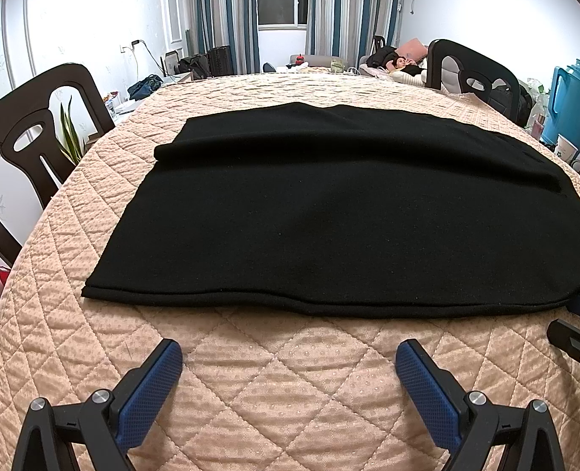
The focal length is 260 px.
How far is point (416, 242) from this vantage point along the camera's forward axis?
149 millimetres

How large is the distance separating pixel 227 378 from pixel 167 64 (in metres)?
3.545

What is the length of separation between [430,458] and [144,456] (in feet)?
0.407

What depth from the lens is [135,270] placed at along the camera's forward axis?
5.30 inches

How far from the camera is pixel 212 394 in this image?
92 mm

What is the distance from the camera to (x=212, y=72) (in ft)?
10.477

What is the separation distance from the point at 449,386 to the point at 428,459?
0.043m

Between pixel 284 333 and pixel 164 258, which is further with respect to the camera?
pixel 164 258

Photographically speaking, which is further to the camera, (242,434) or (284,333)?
(284,333)

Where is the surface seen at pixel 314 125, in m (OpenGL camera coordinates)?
(0.027, 0.119, -0.263)

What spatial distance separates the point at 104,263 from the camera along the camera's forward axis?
13.8cm

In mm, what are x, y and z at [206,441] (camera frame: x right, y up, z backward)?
(-34, -82, -77)

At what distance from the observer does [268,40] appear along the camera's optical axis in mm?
3261

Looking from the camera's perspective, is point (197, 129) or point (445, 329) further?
point (197, 129)

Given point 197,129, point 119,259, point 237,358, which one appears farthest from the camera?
point 197,129

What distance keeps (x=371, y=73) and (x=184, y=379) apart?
10.889ft

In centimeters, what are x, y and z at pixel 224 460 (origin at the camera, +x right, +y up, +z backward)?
(-2.6, -8.7, -7.1)

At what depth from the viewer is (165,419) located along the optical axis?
0.081 meters

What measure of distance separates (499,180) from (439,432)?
0.278 meters

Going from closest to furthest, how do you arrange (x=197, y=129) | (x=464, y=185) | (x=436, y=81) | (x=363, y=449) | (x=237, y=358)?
(x=363, y=449), (x=237, y=358), (x=464, y=185), (x=197, y=129), (x=436, y=81)

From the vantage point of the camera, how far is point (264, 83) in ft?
1.437

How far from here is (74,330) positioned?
106mm

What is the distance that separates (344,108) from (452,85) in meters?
2.848
